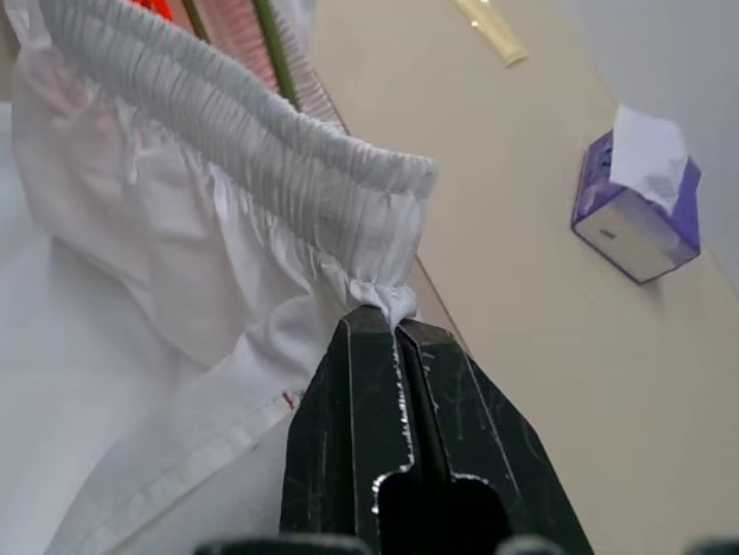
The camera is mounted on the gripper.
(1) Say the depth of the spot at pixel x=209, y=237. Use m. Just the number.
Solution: 0.133
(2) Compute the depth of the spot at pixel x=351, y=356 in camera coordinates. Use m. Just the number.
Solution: 0.073
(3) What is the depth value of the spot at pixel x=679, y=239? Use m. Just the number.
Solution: 0.458
